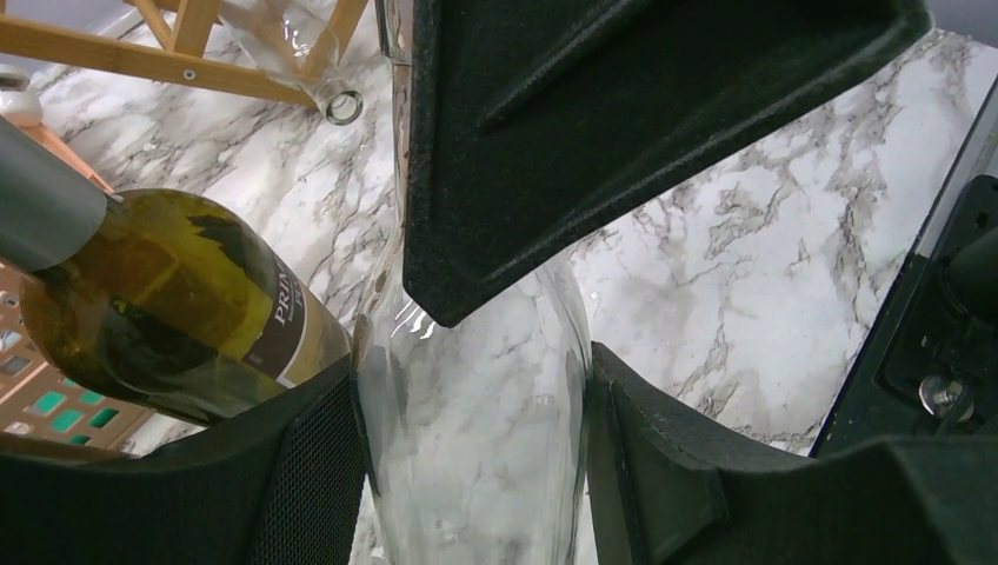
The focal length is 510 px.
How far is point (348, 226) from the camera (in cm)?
39.7
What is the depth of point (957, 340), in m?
0.329
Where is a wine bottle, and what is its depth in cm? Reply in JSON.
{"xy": [178, 320], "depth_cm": 15.3}
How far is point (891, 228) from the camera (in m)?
0.372
